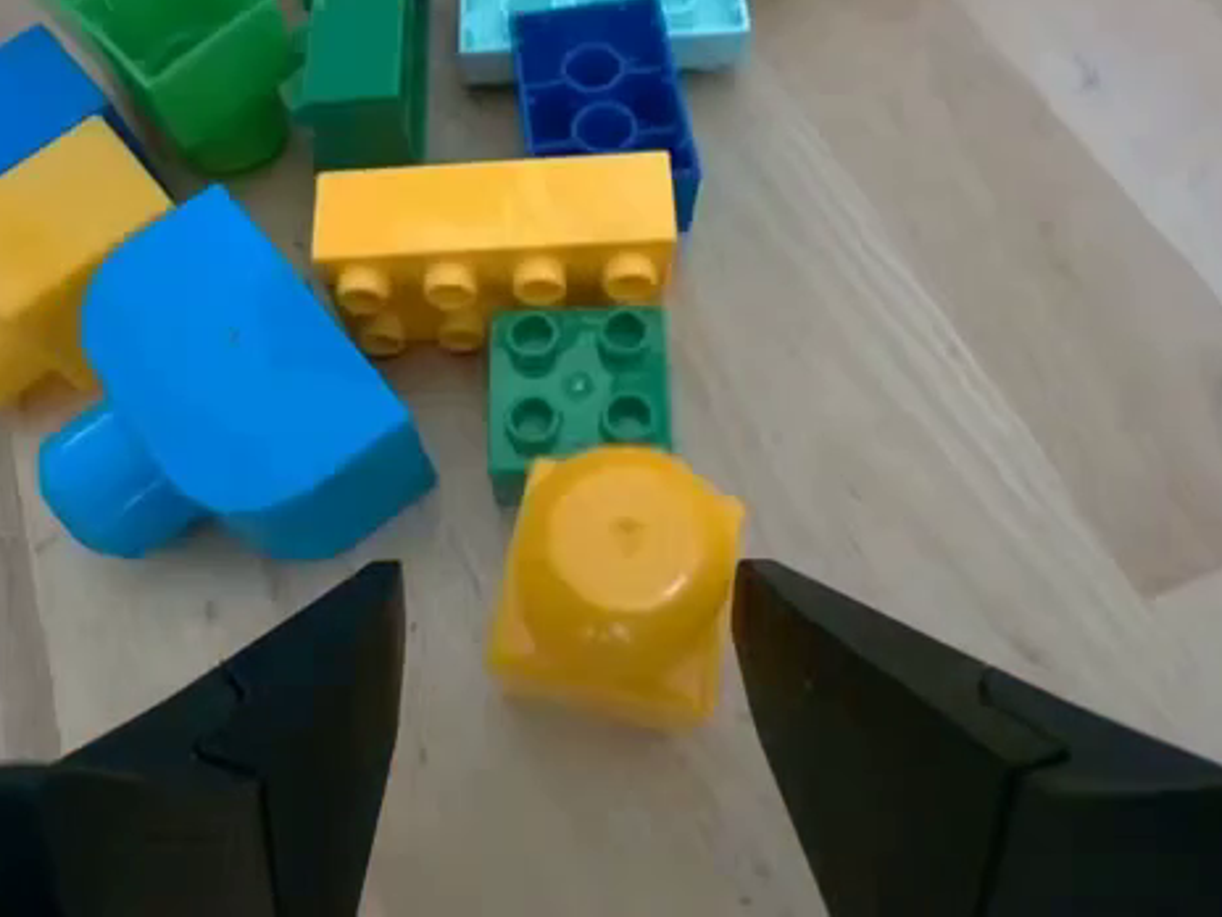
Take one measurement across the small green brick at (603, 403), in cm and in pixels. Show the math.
True span ≈ 3.1 cm
Edges: (489, 407), (670, 402)
Span in pixels = √((670 − 489)² + (407 − 402)²) = 181 px
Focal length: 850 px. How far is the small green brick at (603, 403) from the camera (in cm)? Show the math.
Depth = focal length × true span / span in pixels = 850 × 3.1 / 181 = 14.6 cm
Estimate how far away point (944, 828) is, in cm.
6.5
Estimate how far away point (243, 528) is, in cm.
14.1
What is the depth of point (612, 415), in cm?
14.5
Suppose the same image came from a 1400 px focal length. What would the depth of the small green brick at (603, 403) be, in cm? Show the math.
Depth = focal length × true span / span in pixels = 1400 × 3.1 / 181 = 24.0 cm
